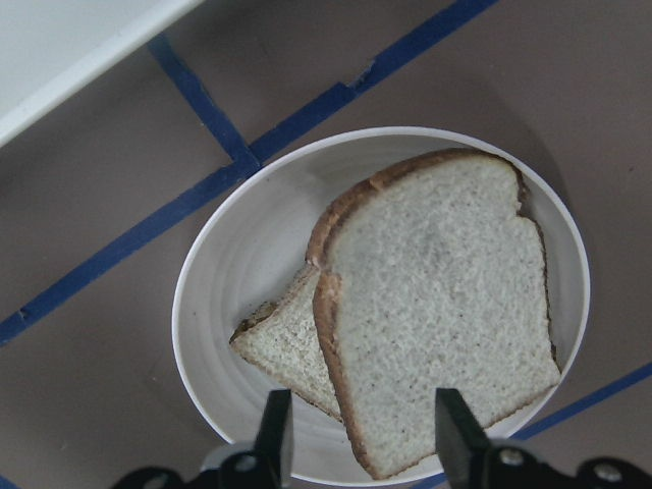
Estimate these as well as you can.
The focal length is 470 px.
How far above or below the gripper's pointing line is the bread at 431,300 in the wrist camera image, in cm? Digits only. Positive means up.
+3.1

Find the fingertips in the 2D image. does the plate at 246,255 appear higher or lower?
higher

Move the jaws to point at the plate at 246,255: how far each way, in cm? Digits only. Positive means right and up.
[-5.0, +4.6]

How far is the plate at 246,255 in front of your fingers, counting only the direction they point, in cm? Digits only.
6.7

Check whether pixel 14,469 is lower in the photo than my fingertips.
yes

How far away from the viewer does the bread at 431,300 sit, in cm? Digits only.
19.6

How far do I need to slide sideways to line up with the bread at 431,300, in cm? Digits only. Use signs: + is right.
+3.1

